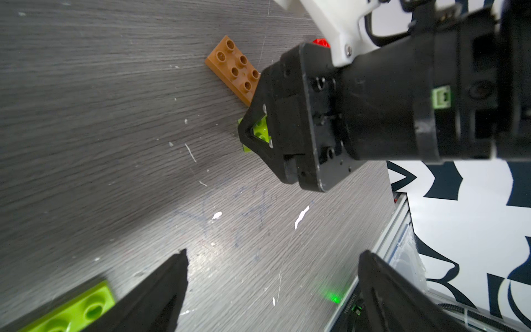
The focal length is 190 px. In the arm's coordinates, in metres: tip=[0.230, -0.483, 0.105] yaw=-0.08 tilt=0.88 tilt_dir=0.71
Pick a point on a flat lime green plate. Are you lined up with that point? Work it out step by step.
Flat lime green plate: pixel (72, 310)
Spot straight below the gripper: (206, 232)
Gap right in the image ≈ -0.077 m
Gap up in the image ≈ -0.026 m
Image right, in the arm's axes = (cos(yaw), sin(yaw)) = (cos(-0.08), sin(-0.08)) = (0.997, -0.080)
Image up, in the arm's axes = (-sin(yaw), cos(yaw)) = (0.080, 0.997)
Move = gap right · image right + gap up · image up = -0.077 · (0.997, -0.080) + (-0.026) · (0.080, 0.997) = (-0.079, -0.020) m
New position = tip + move = (0.230, -0.483) + (-0.079, -0.020) = (0.151, -0.503) m
Distance to move = √((-0.079)² + (-0.020)²) = 0.081 m
Lined up (within 0.02 m)? 0.081 ≥ 0.02, so no
